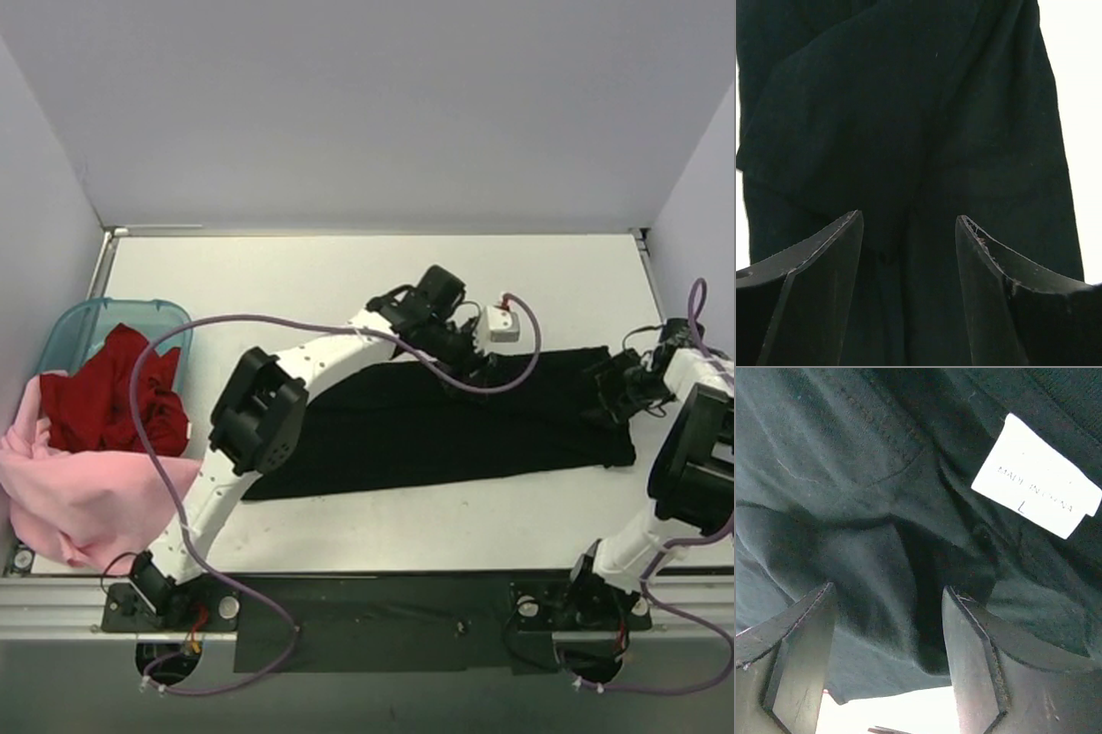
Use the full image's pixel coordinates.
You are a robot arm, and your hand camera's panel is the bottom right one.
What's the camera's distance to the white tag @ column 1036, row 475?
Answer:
10 cm.
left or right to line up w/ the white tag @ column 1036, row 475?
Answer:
Right.
